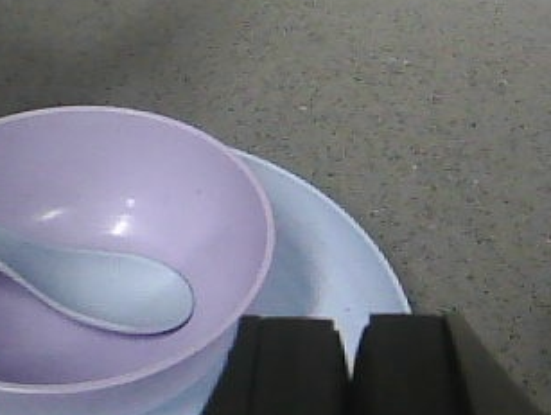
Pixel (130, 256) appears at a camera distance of 36.2 cm.
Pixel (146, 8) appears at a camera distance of 52.9 cm.
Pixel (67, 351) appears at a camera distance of 33.5 cm.
